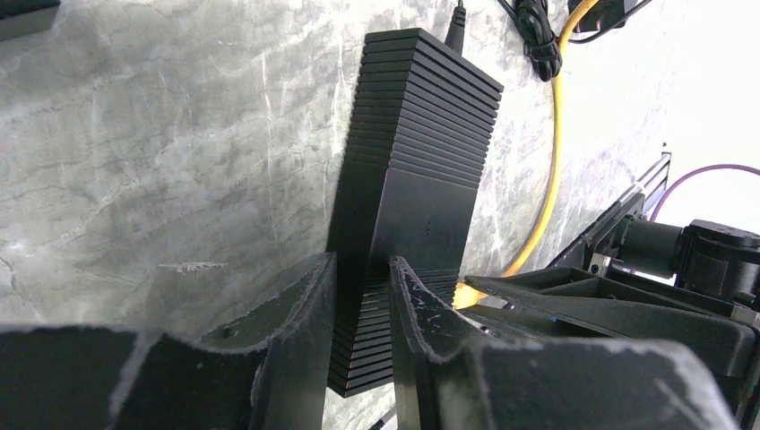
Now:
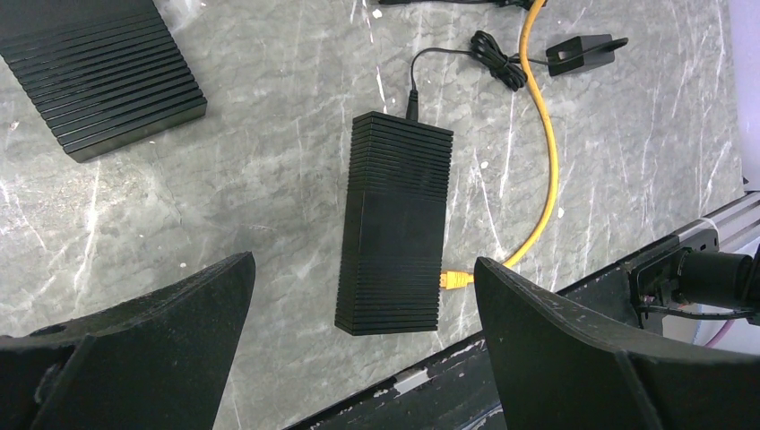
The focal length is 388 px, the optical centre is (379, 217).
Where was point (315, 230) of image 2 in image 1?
[290, 253]
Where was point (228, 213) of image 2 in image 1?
[129, 249]
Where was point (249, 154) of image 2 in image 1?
[170, 125]
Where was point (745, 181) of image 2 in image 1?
[664, 144]
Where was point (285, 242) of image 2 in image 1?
[242, 282]
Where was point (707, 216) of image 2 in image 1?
[639, 180]
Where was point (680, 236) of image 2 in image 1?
[622, 202]
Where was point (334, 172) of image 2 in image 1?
[323, 154]
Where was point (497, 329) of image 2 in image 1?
on the gripper
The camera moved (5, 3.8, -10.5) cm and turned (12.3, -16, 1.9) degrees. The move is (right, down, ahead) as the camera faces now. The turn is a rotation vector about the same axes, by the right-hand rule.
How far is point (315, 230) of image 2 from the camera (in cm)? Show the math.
Same point in image 1: (290, 253)
Lens distortion: small
Without the rotation = (290, 253) rotated by (-12.3, 16, -1.9) degrees = (401, 340)
Parallax in y = 340 - 230 = 110 px
Pixels from centre = 340 - 217 = 123 px
Depth = (focal length * move down - pixels from centre * move ahead) / parallax = (388 * 3.8 - 123 * (-10.5)) / 110 = (1474.4 - (-1291.5)) / 110 = 2765.9 / 110 = 25.1 cm
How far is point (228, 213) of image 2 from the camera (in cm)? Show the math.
Same point in image 1: (129, 249)
Lens distortion: small
Without the rotation = (129, 249) rotated by (-12.3, 16, -1.9) degrees = (258, 333)
Parallax in y = 333 - 213 = 120 px
Pixels from centre = 333 - 217 = 116 px
Depth = (focal length * move down - pixels from centre * move ahead) / parallax = (388 * 3.8 - 116 * (-10.5)) / 120 = (1474.4 - (-1218)) / 120 = 2692.4 / 120 = 22.4 cm
